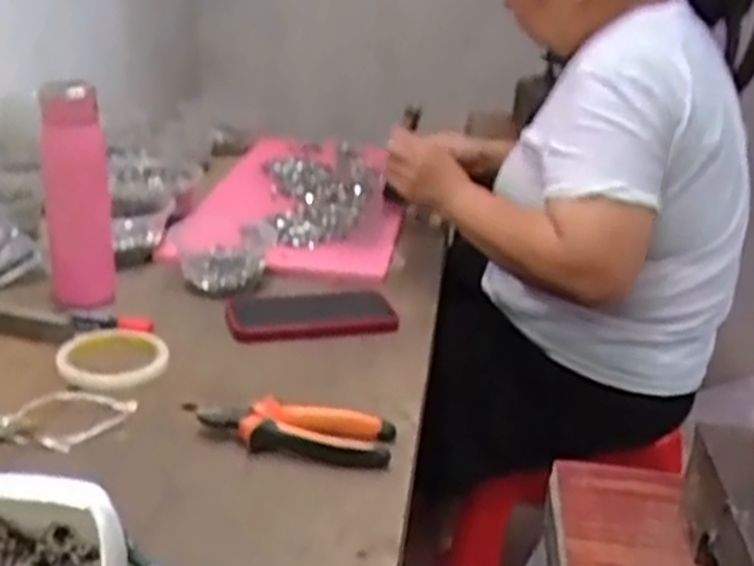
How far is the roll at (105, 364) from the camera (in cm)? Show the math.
Edge pixels: (54, 360), (169, 360)
Physical span across the line of sight: about 10.4 cm
Span in pixels = 169 - 54 = 115 px
Focal length: about 900 px
Depth = focal length * physical span / span in pixels = 900 * 10.4 / 115 = 81.4 cm
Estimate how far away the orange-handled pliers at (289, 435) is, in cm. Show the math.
Edge pixels: (182, 407), (394, 440)
Physical span across the line of sight: about 16.8 cm
Span in pixels = sqrt((394 - 182)^2 + (440 - 407)^2) = 215 px
Depth = focal length * physical span / span in pixels = 900 * 16.8 / 215 = 70.3 cm
